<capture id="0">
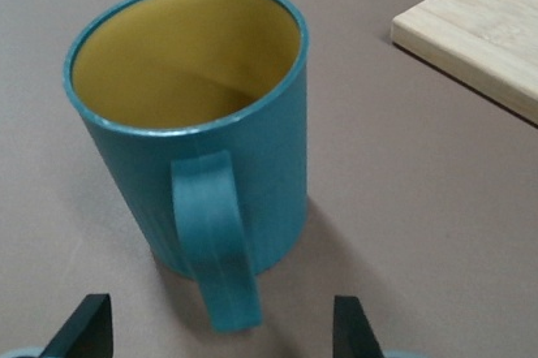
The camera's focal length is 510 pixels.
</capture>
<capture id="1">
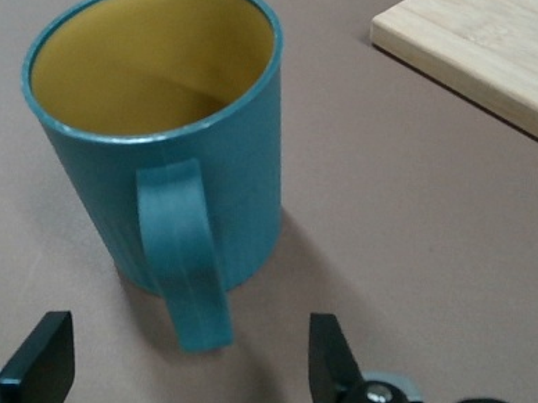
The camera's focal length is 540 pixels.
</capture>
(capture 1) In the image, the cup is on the left.
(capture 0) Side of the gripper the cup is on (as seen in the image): left
